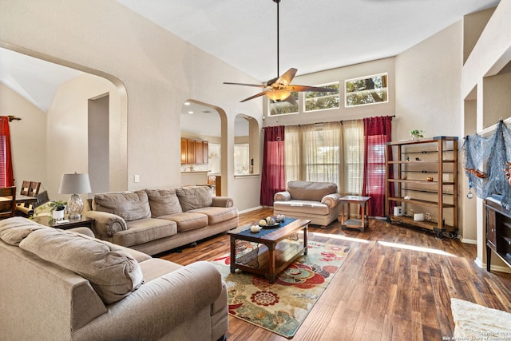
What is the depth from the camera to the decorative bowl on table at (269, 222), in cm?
322.7
